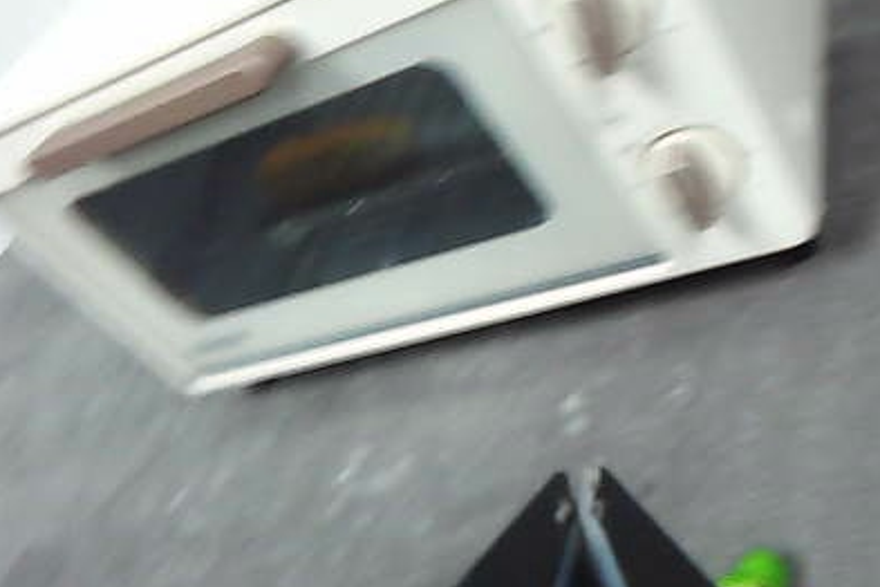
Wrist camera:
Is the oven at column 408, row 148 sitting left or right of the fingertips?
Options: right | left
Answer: left
